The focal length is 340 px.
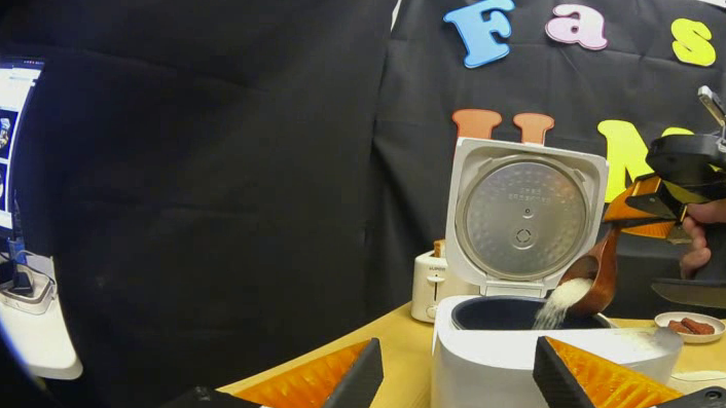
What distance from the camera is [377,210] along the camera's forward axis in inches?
40.97

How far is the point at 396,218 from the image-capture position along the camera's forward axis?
102.0 cm

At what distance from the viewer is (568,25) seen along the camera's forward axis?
777 mm

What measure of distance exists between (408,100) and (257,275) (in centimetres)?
74.5

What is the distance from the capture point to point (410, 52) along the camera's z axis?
102.4cm

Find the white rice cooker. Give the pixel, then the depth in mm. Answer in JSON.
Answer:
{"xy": [524, 401], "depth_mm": 157}

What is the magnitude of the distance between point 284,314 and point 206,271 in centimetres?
26.4

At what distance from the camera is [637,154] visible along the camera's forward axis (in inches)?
26.62

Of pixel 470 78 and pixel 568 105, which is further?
pixel 470 78

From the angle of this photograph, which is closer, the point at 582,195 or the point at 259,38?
the point at 582,195

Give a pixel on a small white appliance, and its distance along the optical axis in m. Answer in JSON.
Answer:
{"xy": [432, 285], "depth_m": 0.625}

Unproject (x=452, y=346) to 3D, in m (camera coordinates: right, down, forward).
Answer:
(0.056, 0.115, 0.206)

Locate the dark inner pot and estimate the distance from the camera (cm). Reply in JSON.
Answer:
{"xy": [519, 312], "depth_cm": 39.9}

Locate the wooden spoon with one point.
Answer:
[599, 275]

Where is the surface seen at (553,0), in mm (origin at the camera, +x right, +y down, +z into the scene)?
(594, -841, 807)

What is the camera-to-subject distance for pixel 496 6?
2.975 ft

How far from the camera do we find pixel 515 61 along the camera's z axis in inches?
34.48

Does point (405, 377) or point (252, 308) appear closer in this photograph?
point (405, 377)

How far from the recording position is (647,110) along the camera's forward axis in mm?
656

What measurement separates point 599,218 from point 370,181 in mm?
750

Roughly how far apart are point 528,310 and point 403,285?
0.63 meters
